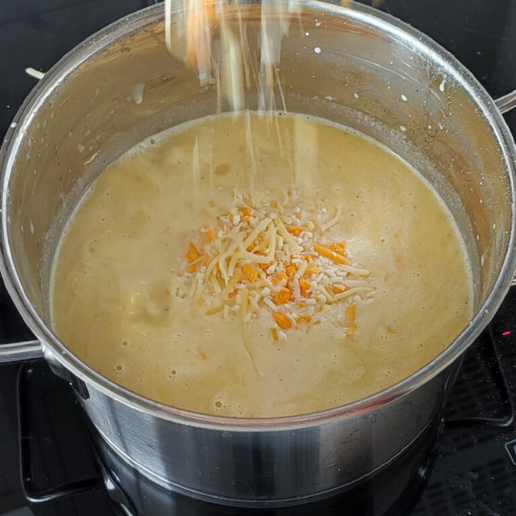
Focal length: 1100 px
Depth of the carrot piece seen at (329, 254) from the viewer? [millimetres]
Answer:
approx. 551mm
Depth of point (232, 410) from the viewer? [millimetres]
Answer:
approx. 510mm
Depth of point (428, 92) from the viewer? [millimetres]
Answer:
approx. 571mm
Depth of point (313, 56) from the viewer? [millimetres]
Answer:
approx. 599mm
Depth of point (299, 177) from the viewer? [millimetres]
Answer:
approx. 613mm
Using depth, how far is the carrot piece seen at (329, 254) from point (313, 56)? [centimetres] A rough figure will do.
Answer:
approx. 12cm
